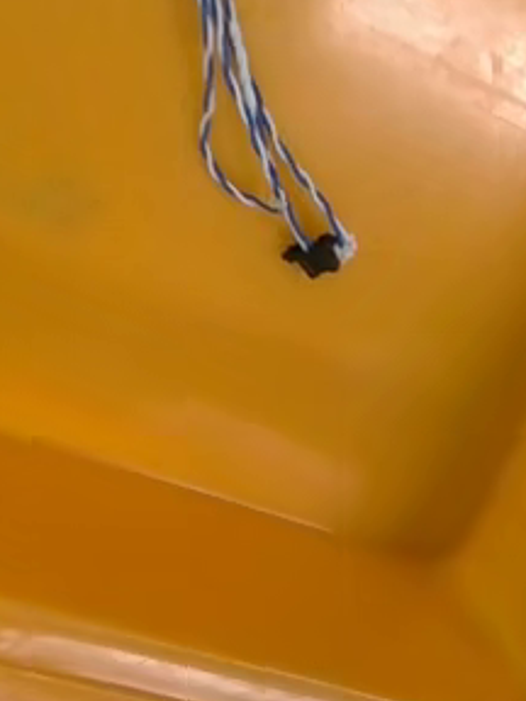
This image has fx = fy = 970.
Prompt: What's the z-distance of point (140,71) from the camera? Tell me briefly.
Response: Roughly 8.8 inches.

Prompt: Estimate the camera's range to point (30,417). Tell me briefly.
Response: 10.0 inches from the camera.

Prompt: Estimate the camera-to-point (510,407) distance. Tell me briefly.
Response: Looks like 11.8 inches.

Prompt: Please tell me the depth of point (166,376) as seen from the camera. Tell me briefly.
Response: 10.3 inches or so.

